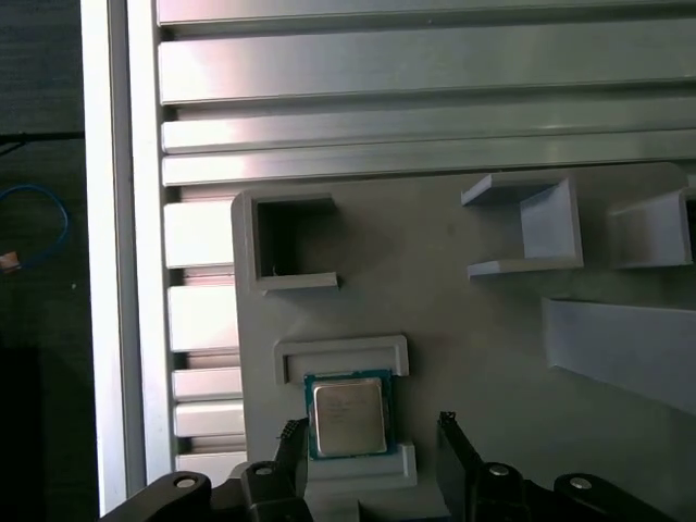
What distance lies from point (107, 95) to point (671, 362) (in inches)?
10.02

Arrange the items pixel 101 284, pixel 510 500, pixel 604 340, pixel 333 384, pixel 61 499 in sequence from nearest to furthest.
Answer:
1. pixel 510 500
2. pixel 604 340
3. pixel 333 384
4. pixel 101 284
5. pixel 61 499

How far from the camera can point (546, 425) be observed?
0.198 m

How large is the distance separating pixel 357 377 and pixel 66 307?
1109 mm

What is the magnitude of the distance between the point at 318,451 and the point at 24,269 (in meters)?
1.178

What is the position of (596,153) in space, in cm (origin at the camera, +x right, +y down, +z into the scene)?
(12.2, -5.5, 21.0)

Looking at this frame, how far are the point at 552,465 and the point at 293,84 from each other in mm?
219

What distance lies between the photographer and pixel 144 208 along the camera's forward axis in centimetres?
20.6

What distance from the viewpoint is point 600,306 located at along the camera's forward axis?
0.523ft

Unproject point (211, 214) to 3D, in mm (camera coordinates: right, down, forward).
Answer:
(-66, -25, 206)

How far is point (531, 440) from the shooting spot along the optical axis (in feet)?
0.649

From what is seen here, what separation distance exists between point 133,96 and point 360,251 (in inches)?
5.30

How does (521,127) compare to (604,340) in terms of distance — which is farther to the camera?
(521,127)

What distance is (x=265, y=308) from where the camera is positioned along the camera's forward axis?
0.649 ft

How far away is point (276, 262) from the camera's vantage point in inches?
7.50

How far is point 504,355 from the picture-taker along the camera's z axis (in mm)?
199

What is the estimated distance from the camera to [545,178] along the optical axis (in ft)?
0.539

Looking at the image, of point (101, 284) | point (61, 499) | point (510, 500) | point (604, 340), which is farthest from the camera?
point (61, 499)

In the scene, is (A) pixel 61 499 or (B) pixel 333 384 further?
(A) pixel 61 499

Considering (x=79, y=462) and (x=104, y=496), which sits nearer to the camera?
(x=104, y=496)

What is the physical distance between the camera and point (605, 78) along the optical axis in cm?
21.2

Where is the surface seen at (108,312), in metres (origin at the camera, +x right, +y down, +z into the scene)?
(-0.114, 0.022, 0.203)

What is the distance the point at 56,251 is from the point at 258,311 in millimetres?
1100
